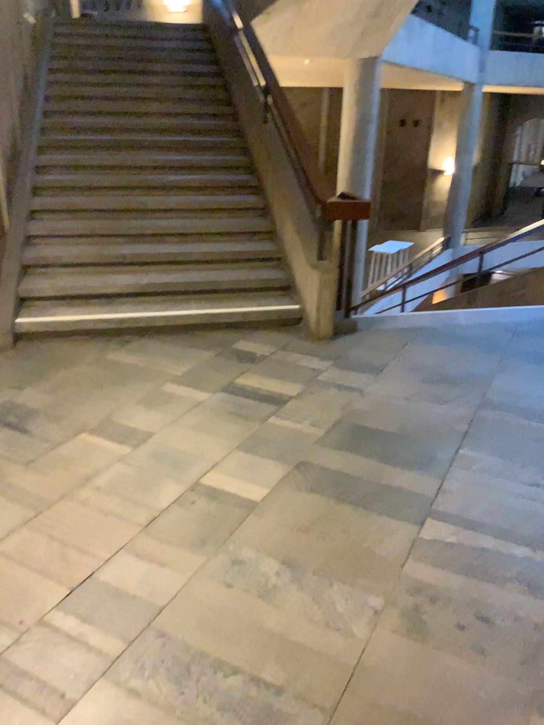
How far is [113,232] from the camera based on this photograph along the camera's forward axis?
4.75m

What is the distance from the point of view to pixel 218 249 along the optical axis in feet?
15.8

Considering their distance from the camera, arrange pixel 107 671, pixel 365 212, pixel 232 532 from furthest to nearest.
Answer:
pixel 365 212 > pixel 232 532 > pixel 107 671

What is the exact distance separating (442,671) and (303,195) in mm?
3288

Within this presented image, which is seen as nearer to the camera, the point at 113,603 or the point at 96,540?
the point at 113,603

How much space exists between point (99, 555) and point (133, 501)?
32 centimetres

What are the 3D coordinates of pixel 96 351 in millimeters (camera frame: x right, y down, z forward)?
(-1110, -21, 3840)

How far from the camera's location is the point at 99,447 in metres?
2.77

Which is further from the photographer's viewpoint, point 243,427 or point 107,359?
point 107,359

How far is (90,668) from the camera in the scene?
1673 mm

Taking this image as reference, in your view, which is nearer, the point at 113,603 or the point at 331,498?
the point at 113,603

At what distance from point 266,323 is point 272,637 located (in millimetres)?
2776

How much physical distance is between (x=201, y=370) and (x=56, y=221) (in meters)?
2.03

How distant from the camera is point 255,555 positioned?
2.12m

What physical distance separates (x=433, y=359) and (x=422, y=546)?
1.87 metres

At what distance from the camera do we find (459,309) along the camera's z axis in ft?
15.6

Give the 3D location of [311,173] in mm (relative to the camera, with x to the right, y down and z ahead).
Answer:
(291, -1298, 4312)

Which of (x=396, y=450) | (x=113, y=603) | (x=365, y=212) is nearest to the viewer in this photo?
(x=113, y=603)

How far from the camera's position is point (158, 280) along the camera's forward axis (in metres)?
4.44

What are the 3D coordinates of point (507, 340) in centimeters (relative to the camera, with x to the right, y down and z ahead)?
(162, -10, 414)

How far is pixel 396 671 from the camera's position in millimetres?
1680

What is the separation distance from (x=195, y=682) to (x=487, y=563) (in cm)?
107

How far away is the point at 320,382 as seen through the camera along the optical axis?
11.6 feet
